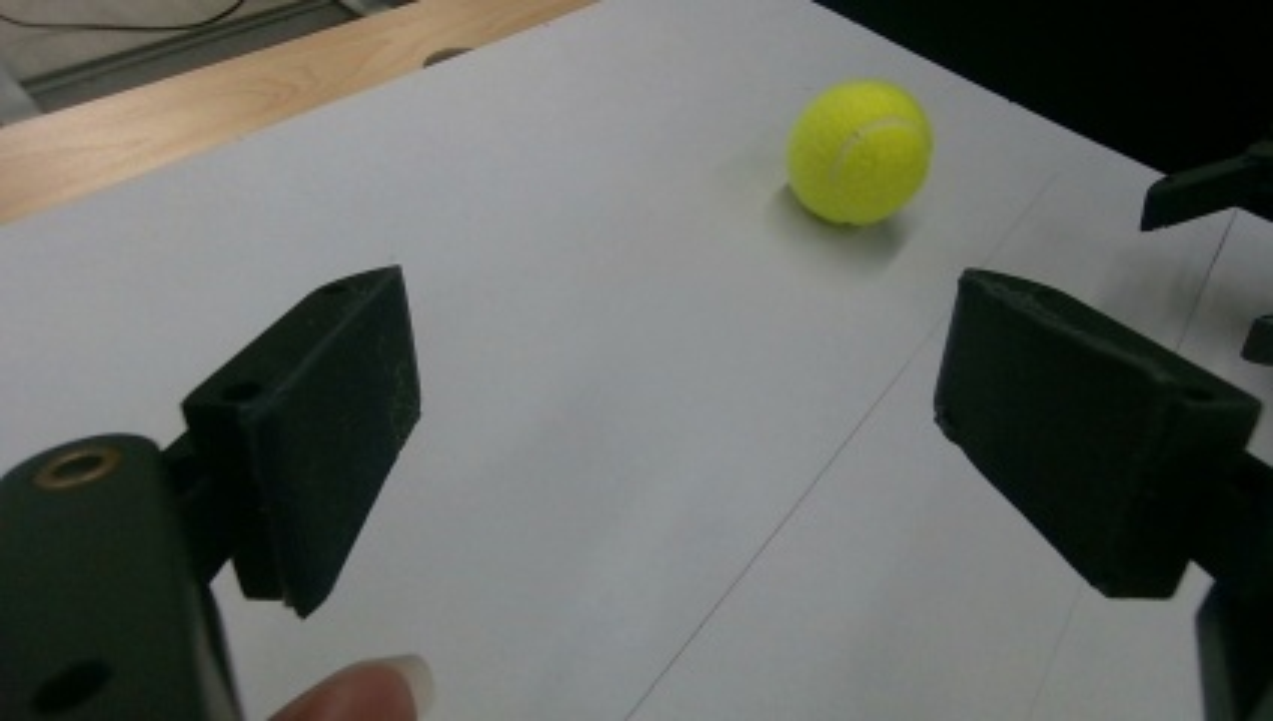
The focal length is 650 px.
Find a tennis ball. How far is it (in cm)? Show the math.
Position in the image: (860, 142)
Endpoints: (788, 153), (929, 153)
Span in the image = 929 - 788 = 141 px
Real span: about 6.2 cm
Distance = focal length * real span / span in the image = 650 * 6.2 / 141 = 28.6 cm
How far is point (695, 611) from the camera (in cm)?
20.2
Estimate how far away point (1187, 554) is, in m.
0.070
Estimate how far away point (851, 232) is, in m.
0.330
